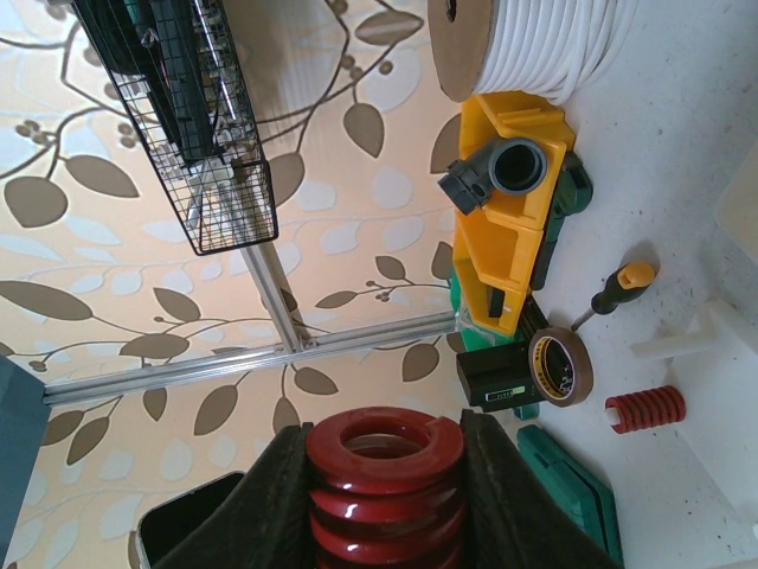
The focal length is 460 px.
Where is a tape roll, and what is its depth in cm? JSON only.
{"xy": [564, 388], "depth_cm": 58.3}
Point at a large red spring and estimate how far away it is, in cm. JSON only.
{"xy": [387, 497], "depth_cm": 7.6}
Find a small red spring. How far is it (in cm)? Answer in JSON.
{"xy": [654, 408], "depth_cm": 36.0}
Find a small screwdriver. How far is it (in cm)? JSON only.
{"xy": [630, 281], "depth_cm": 38.5}
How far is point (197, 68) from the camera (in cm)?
36.0
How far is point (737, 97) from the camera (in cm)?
28.3
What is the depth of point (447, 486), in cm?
7.9
